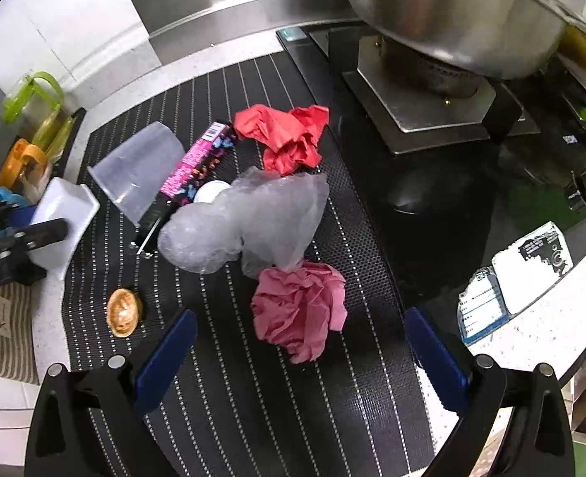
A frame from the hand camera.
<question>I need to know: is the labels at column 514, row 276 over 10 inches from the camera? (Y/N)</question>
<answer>N.</answer>
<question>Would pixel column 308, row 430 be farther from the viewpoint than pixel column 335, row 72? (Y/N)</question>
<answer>N.</answer>
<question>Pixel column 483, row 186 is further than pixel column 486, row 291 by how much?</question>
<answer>1 inch.</answer>
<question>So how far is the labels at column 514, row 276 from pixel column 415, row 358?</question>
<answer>4 inches.</answer>
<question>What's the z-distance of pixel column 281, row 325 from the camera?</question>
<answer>5 inches.</answer>
